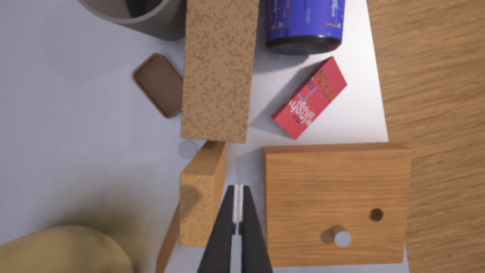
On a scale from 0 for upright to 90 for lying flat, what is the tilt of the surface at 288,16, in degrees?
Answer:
56°.
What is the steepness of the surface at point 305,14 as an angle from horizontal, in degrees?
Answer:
12°.
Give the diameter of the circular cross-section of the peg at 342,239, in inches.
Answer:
0.7 inches.
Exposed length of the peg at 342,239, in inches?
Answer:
0.5 inches.
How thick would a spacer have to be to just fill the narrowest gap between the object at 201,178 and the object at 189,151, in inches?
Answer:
0.5 inches.
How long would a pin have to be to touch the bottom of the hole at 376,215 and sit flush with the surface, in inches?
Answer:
0.4 inches.
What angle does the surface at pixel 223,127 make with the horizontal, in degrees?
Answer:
0°.
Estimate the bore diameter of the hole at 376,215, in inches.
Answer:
0.6 inches.
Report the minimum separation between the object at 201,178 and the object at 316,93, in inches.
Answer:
2.3 inches.
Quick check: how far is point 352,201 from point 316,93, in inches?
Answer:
4.9 inches.
